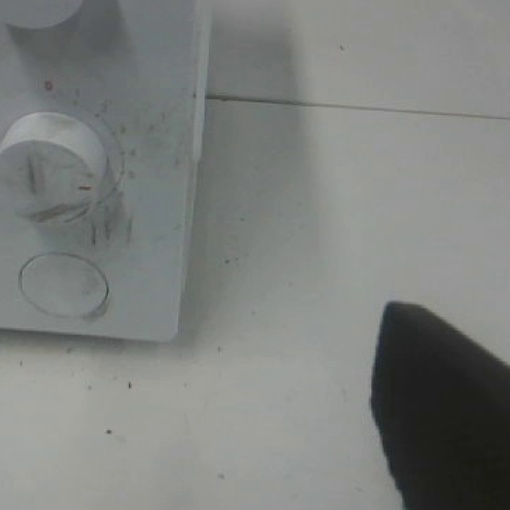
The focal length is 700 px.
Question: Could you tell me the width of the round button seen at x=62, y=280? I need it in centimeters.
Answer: I'd say 3.7 centimeters.

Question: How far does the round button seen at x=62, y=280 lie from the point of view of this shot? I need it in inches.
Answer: Its depth is about 11.0 inches.

